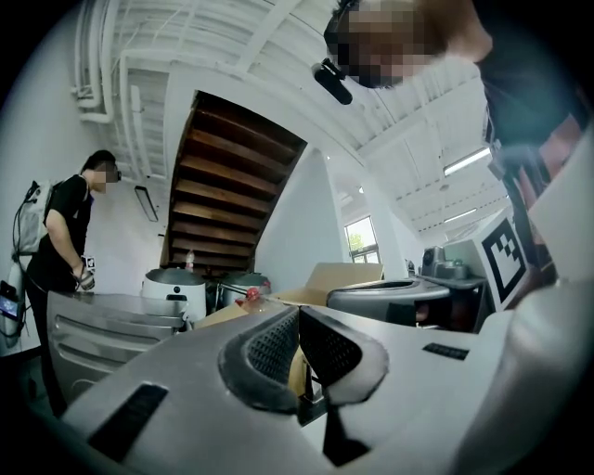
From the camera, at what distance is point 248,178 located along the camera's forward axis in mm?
1552

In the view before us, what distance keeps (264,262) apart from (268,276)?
0.865 ft

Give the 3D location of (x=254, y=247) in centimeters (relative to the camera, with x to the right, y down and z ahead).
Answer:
(-69.0, 17.0, 219.0)

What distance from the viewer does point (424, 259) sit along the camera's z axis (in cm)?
13.2

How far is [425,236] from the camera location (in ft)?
14.848

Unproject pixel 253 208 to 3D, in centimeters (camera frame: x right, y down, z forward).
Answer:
(-57.1, -37.1, 175.8)

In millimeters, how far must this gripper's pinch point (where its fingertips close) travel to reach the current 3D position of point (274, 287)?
1842

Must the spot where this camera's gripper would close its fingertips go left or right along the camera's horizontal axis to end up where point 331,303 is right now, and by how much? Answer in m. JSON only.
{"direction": "right", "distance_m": 0.022}

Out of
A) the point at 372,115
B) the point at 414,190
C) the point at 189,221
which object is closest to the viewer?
the point at 372,115

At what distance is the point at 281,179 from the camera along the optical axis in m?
1.740

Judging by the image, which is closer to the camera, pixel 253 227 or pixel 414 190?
pixel 253 227

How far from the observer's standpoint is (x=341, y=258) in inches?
41.94

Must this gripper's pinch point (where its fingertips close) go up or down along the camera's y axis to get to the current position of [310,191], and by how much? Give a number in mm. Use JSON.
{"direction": "up", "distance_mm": 556}

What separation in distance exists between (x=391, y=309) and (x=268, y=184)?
6.058ft

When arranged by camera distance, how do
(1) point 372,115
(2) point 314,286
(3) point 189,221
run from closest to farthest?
1. (2) point 314,286
2. (1) point 372,115
3. (3) point 189,221

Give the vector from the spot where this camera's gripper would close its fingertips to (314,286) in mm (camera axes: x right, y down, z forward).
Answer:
(119, 331, 934)

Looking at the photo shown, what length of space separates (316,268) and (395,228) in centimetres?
118.8

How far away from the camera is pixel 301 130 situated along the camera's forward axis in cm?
121.5

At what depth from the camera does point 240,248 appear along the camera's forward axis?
7.144 feet

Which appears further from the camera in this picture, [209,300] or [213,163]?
[209,300]

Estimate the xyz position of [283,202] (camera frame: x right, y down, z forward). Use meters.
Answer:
(-0.204, -0.492, 1.980)

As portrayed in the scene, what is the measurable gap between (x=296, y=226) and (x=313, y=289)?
806 millimetres

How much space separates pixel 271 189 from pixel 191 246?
1387mm

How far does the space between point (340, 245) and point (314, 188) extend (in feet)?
2.364

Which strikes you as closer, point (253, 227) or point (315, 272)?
point (315, 272)

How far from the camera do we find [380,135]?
1.429m

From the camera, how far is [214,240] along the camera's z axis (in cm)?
194.0
